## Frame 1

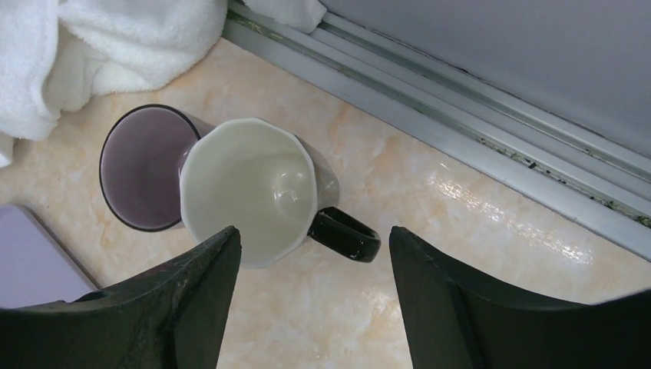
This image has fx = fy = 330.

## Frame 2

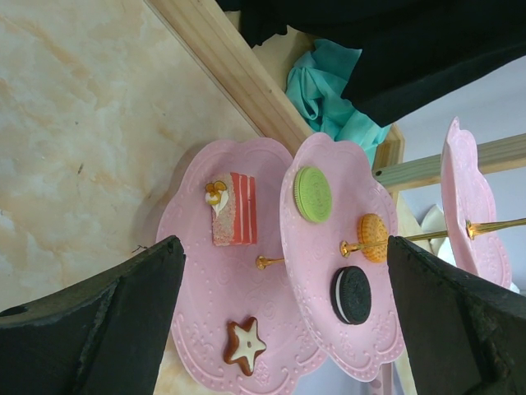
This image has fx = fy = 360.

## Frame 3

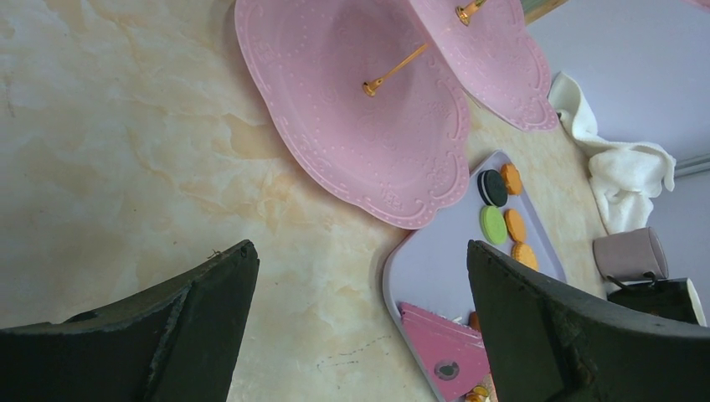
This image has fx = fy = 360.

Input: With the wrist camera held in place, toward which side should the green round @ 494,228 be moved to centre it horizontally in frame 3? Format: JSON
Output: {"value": "left"}
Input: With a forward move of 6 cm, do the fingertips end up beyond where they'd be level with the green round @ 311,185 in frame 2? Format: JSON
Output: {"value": false}
